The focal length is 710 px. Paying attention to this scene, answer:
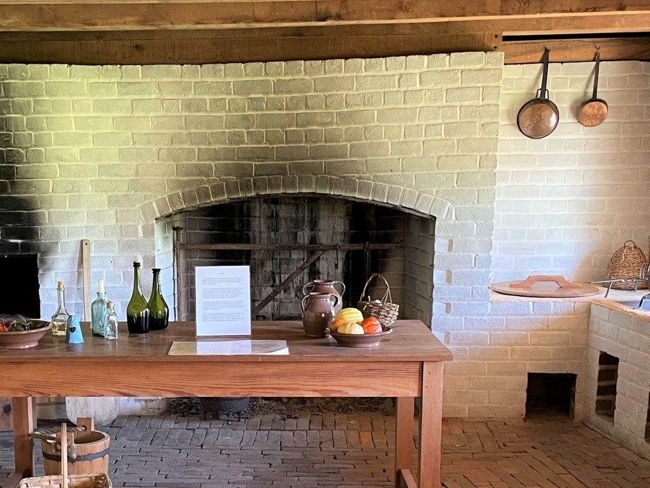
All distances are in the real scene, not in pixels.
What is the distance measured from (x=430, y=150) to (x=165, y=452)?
2698mm

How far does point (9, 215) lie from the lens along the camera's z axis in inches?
186

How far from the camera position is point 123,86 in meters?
4.75

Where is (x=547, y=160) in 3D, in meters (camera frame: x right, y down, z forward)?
(1.62, -0.61, 5.54)

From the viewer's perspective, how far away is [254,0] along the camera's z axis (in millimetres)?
3520

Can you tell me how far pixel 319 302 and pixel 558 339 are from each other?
239 cm

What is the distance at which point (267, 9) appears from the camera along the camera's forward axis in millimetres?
4136

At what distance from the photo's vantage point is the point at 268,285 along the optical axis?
220 inches

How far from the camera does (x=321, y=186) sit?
4989 mm

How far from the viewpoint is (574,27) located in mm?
4800

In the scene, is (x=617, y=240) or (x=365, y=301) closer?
(x=365, y=301)

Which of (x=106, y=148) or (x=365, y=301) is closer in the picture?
(x=365, y=301)

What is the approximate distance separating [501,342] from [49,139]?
348 cm

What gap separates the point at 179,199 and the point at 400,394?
236 centimetres

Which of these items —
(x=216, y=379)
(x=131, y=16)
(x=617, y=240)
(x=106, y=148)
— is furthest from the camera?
(x=617, y=240)

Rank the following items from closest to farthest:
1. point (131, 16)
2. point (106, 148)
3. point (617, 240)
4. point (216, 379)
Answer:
point (216, 379) < point (131, 16) < point (106, 148) < point (617, 240)

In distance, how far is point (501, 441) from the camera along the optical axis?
4862mm

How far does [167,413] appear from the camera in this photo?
5156 millimetres

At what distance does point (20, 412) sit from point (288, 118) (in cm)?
258

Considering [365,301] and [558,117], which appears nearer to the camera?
[365,301]

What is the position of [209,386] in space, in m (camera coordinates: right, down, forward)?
(-0.53, 0.65, 3.18)

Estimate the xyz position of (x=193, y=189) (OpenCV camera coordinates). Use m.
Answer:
(-0.92, -0.38, 4.91)

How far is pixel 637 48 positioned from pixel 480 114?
1356mm
